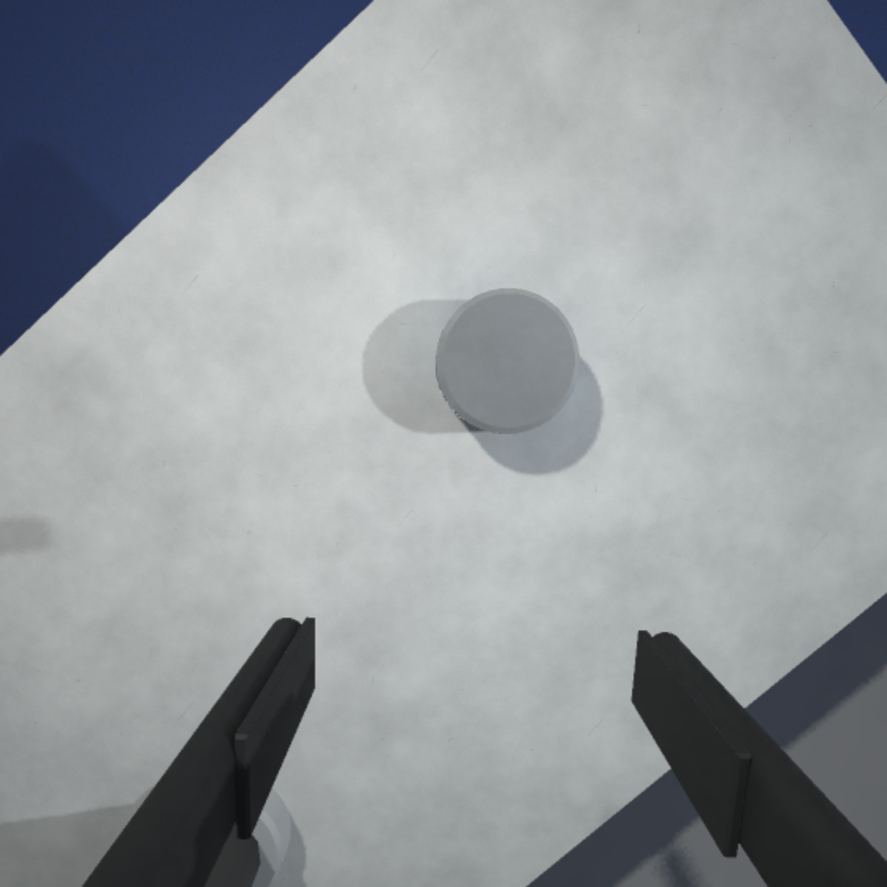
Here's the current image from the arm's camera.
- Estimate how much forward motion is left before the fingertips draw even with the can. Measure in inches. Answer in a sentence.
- I'd say 6.2 inches.
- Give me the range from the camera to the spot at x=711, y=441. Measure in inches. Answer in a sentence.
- It's 11.8 inches away.
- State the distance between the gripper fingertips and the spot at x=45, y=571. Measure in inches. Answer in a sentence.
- The fingertips are 13.2 inches from the spot at x=45, y=571.
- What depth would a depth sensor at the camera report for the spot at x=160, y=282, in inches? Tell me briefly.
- 11.1 inches from the camera.
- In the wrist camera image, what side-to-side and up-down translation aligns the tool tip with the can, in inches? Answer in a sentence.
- Slide 1.1 inches right and 3.2 inches up.
